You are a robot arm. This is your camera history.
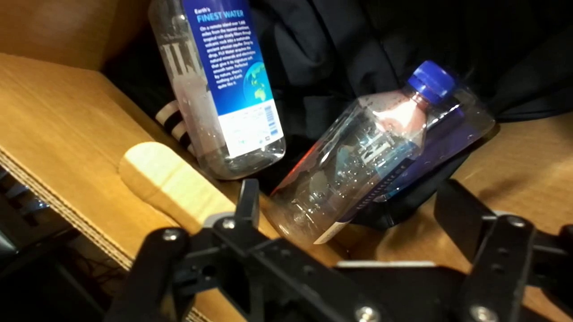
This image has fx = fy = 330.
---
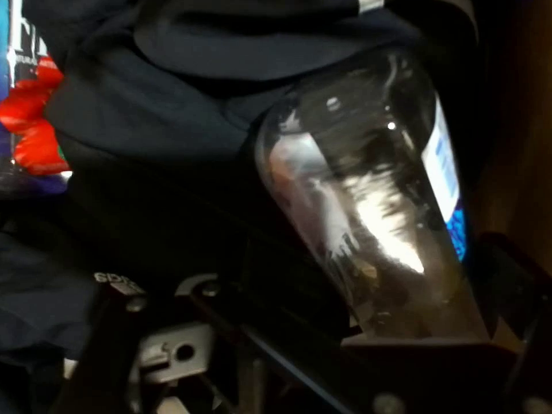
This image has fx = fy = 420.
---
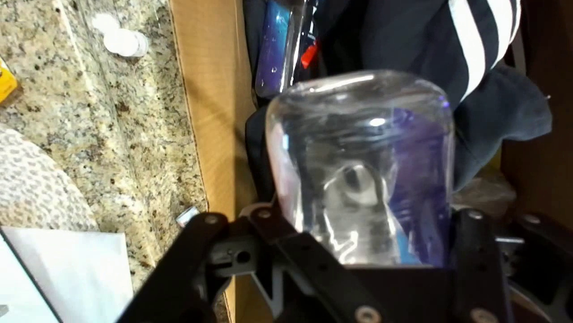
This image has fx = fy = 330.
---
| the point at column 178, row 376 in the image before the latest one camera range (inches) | 4.5 |
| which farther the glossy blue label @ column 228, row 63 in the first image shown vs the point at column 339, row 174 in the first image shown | point at column 339, row 174 in the first image shown |
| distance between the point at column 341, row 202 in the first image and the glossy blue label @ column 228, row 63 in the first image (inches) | 5.8 |
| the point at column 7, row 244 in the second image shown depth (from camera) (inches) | 8.2 |
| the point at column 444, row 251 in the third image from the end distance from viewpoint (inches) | 9.9 |
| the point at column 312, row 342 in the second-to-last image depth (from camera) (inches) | 3.5 |
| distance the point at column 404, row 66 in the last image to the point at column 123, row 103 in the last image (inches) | 14.4 |
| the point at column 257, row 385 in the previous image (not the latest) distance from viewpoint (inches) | 3.9 |
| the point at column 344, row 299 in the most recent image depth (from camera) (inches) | 2.9 |
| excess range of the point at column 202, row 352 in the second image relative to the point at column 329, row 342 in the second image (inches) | 1.1 |
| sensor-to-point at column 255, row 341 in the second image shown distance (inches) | 3.5 |
